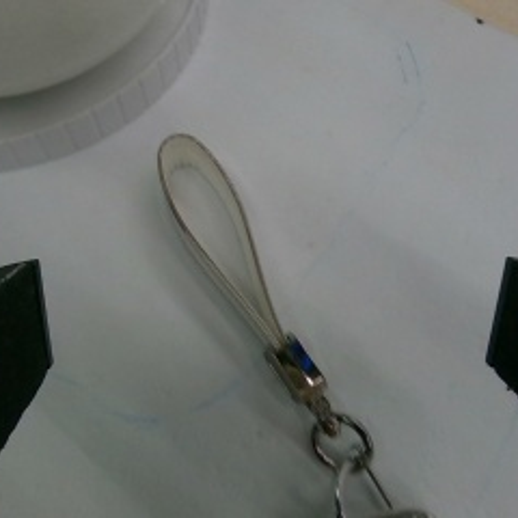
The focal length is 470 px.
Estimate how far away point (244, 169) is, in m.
0.17
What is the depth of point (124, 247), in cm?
15.5
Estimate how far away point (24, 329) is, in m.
0.08
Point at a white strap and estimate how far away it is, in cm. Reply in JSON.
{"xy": [184, 154], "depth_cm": 16.7}
